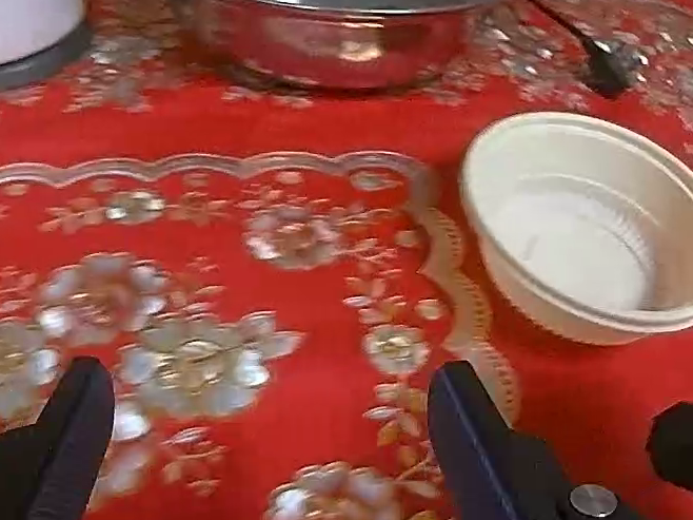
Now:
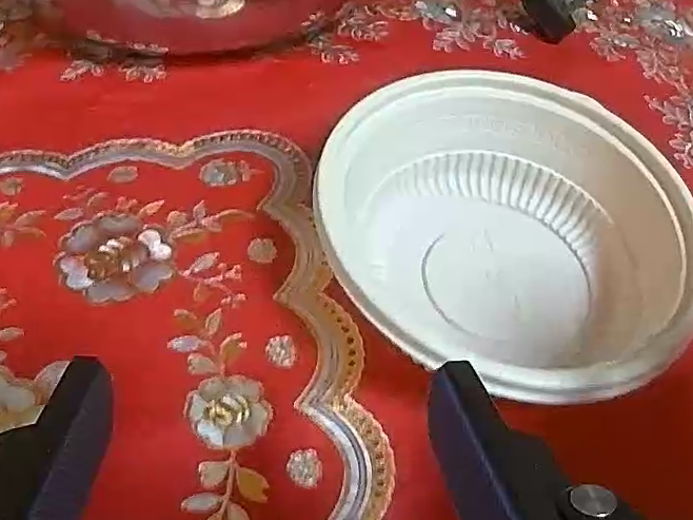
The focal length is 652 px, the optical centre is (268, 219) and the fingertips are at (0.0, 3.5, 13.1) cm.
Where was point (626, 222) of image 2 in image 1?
[673, 233]
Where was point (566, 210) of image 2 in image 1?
[627, 222]
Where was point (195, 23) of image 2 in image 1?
[339, 63]
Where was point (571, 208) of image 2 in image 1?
[631, 220]
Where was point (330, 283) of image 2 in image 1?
[463, 263]
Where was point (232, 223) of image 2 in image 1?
[382, 218]
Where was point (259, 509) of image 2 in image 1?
[423, 417]
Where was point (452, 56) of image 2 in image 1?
[535, 104]
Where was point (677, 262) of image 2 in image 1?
out of view
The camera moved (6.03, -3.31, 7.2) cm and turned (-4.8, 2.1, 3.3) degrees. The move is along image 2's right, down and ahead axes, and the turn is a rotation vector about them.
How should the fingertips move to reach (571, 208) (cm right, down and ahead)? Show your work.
Match in image 1: (631, 220)
Lens distortion: large, but it has little effect on this depth
Corrected for the turn = (631, 220) rotated by (4.8, -2.1, -3.3) degrees = (600, 146)
Shift in y = 146 − 208 = -62 px
Pixels from centre = 146 − 219 = -73 px
Depth = (focal length × move down − pixels from centre × move ahead) ÷ shift = (652 × (-3.31) − (-73) × 7.2) ÷ (-62) = (-2158.12 − (-525.6)) ÷ (-62) = -1632.52 ÷ (-62) = 26.3 cm
Right of the camera ≈ 13.3 cm
Down from the camera ≈ -0.5 cm
From the fingertips = (right, down, depth) − fingertips = (13.3, -0.5, 26.3) − (0.0, 3.5, 13.1) = (13.3, -4.0, 13.2) cm
Between the fingers? no
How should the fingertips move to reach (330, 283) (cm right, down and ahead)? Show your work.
Match in image 1: (463, 263)
Lens distortion: small
Corrected for the turn = (463, 263) rotated by (4.8, -2.1, -3.3) degrees = (438, 198)
Shift in x = 438 − 330 = 108 px
Pixels from centre = 438 − 268 = 170 px
Depth = (focal length × move right − pixels from centre × move ahead) ÷ shift = (652 × 6.03 − 170 × 7.2) ÷ 108 = (3931.56 − 1224) ÷ 108 = 2707.56 ÷ 108 = 25.1 cm
Right of the camera = (x − centre x) × depth ÷ focal length = (330 − 268) × 25.1 ÷ 652 = 2.4 cm
Down from the camera = (y − centre y) × depth ÷ focal length = (283 − 219) × 25.1 ÷ 652 = 2.5 cm
From the fingertips = (right, down, depth) − fingertips = (2.4, 2.5, 25.1) − (0.0, 3.5, 13.1) = (2.4, -1.0, 12.0) cm
Between the fingers? no
